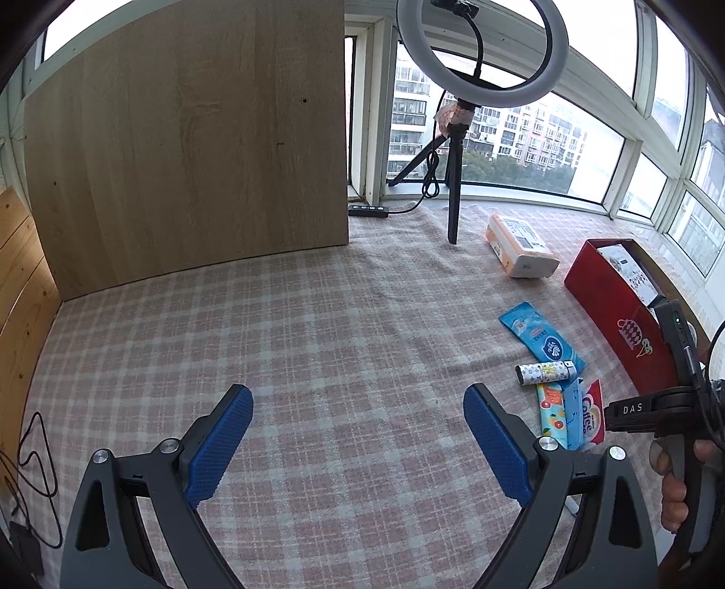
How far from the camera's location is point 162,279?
1.116 ft

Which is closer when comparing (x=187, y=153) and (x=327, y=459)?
(x=327, y=459)

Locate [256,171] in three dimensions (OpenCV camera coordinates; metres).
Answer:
(-0.129, -0.171, 0.307)

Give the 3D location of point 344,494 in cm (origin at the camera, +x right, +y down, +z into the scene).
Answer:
(-1.1, 14.8, 18.5)

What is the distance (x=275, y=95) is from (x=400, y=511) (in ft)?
1.459

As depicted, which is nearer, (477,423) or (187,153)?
(477,423)

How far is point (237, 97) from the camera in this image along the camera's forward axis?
243 millimetres

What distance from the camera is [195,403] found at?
22.5cm

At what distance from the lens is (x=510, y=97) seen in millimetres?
272

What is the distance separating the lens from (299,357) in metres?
0.271

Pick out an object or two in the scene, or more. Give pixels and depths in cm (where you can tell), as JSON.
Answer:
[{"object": "power strip", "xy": [368, 210], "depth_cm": 45.1}, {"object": "wooden board", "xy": [190, 150], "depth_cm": 26.4}, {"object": "red box", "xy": [612, 308]}, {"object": "tripod", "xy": [453, 181], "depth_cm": 37.9}]

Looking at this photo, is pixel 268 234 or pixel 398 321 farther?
pixel 268 234

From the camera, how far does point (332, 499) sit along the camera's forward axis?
0.595 ft

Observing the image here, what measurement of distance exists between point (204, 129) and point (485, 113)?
52.4 centimetres

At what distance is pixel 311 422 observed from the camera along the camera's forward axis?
22.7cm

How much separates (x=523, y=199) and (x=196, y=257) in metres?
0.702

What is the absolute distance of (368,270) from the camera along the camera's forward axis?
36.3cm

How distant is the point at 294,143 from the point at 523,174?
0.575m
